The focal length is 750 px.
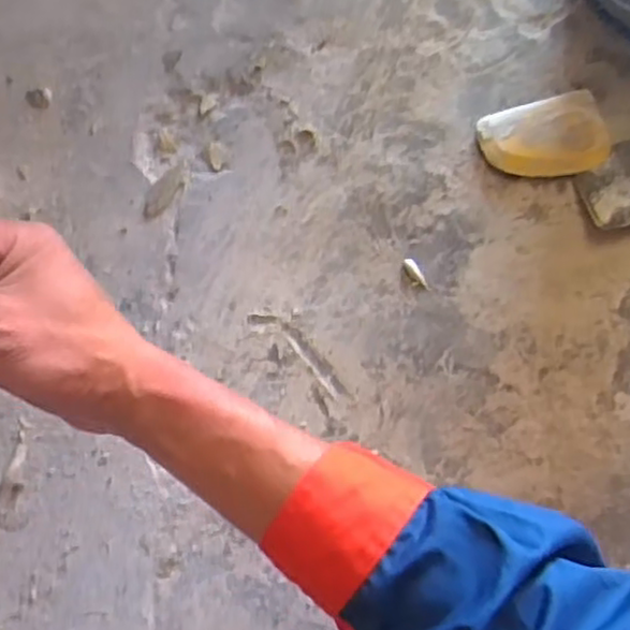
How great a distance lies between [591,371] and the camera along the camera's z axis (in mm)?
575

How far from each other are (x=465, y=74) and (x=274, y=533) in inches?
16.21

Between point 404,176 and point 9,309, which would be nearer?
point 9,309

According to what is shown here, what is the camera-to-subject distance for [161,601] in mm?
561

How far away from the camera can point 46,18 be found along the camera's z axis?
617 millimetres

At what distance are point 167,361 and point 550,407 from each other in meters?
0.329

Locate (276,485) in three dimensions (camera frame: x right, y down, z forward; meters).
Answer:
(-0.018, 0.080, 0.355)

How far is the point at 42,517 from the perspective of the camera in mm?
569

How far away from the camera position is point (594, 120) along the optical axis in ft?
1.935

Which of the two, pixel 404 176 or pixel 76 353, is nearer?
pixel 76 353

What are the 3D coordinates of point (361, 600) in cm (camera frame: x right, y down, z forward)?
(2.1, 13.0, 34.3)

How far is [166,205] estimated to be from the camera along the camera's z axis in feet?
1.963

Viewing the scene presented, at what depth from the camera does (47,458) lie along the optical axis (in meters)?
0.574

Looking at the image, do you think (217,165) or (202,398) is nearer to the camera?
(202,398)

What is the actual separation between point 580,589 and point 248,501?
0.513 feet

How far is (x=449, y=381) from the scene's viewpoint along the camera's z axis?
573 millimetres

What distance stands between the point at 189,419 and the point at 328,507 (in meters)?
0.076

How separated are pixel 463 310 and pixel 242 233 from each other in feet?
0.603

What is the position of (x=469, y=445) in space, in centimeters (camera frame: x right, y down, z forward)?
(11.8, 10.0, 56.8)

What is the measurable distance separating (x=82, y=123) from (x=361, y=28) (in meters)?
0.237

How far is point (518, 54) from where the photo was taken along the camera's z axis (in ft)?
1.978
